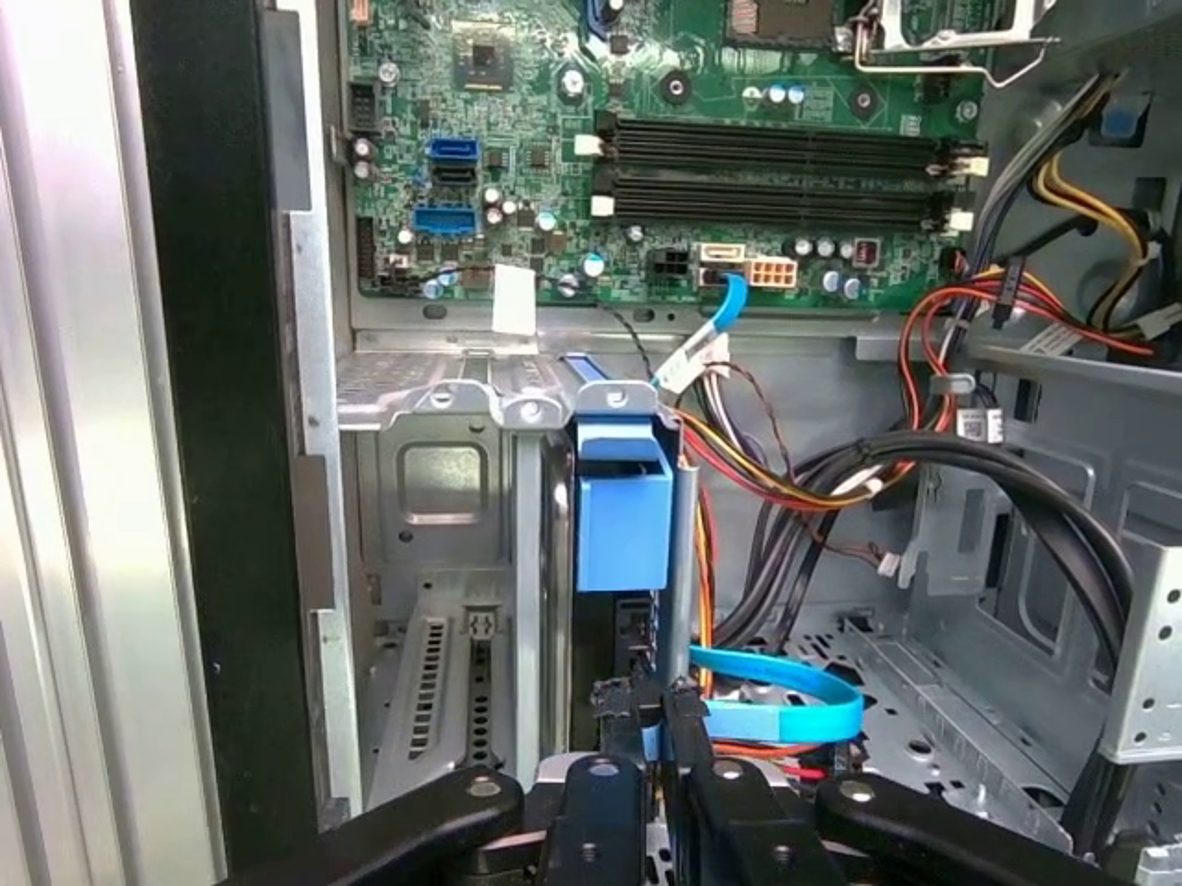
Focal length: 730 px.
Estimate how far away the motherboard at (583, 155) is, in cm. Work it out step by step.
Actual size ≈ 24.6 cm
Edge pixels: (349, 155), (983, 155)
Apparent size = 983 - 349 = 634 px
Depth = focal length × actual size / apparent size = 730 × 24.6 / 634 = 28.3 cm
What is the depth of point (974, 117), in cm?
29.7
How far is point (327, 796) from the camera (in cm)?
15.9
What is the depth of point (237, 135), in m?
0.122
